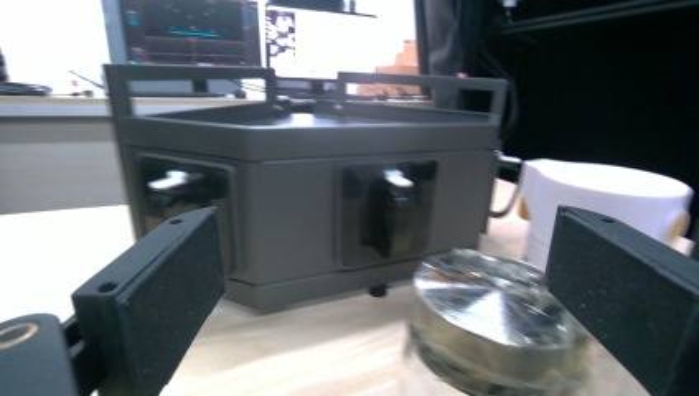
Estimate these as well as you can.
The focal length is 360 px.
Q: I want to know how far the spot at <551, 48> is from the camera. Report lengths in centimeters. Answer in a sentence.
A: The camera is separated from the spot at <551, 48> by 141.0 centimeters.
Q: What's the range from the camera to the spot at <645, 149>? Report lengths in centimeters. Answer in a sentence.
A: The z-distance from the camera to the spot at <645, 149> is 118.2 centimeters.
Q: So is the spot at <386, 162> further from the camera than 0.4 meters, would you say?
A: no
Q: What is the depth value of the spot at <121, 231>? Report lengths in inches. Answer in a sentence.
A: Along the camera's viewing axis, the spot at <121, 231> is 18.8 inches out.
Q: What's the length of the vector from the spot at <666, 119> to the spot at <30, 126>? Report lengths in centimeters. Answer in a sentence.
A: Going straight from the spot at <666, 119> to the spot at <30, 126> covers 214.6 centimeters.
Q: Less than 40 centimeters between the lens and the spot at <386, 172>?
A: yes
